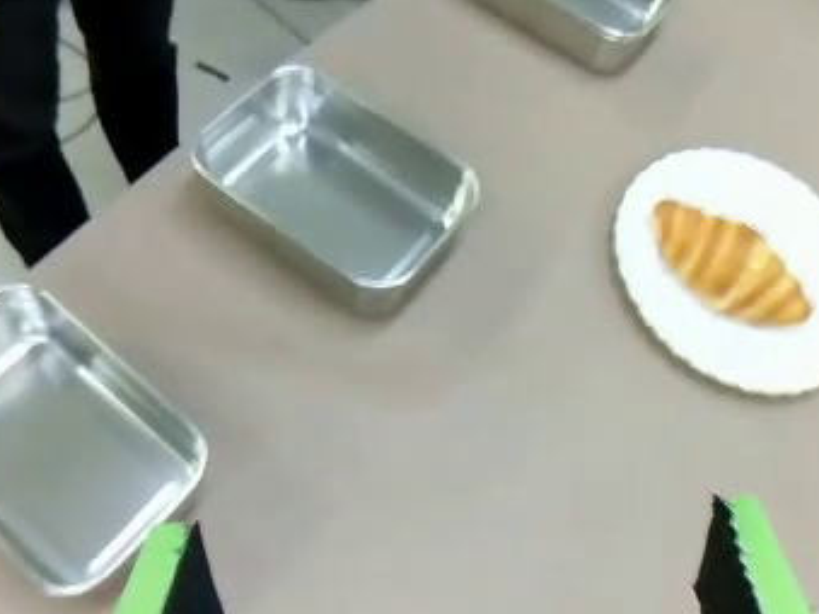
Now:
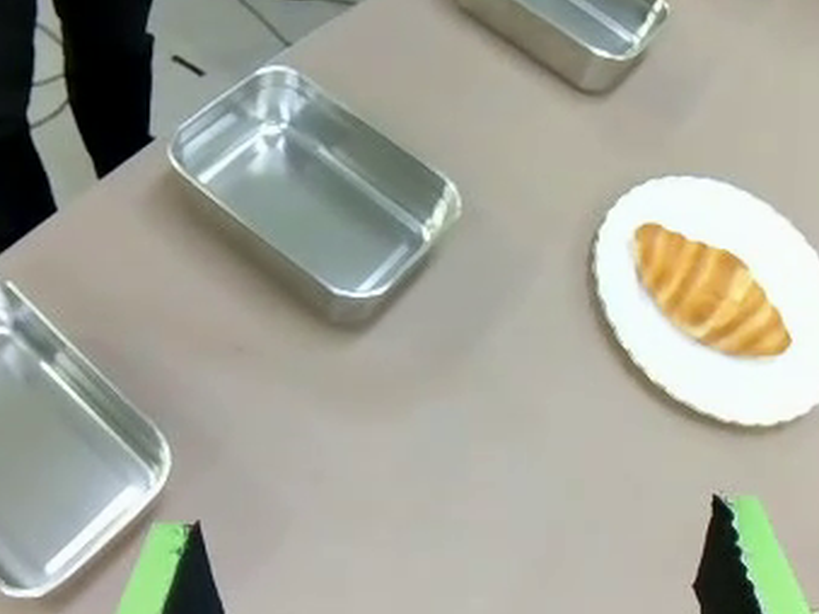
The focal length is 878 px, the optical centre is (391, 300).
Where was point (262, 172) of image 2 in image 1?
[284, 171]
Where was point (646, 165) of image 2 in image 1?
[662, 141]
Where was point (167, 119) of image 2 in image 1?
[192, 125]
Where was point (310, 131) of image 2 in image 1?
[329, 128]
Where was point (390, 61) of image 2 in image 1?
[404, 55]
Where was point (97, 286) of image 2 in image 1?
[129, 291]
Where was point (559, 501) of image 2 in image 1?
[590, 477]
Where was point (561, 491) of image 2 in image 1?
[592, 468]
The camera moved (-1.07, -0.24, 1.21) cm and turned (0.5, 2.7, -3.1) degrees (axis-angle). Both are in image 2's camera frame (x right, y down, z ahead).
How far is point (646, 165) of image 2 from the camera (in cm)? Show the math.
In image 1: (662, 141)
Lens distortion: too large to triangulate
Depth by eye: about 72.4 cm
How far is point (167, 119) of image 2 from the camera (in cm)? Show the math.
In image 1: (192, 125)
Lens distortion: small
Without the rotation = (192, 125) rotated by (-0.5, -2.7, 3.1) degrees = (158, 119)
Parallax in x = 158 - 167 = -9 px, too small to triangulate
Depth by eye: about 177.8 cm
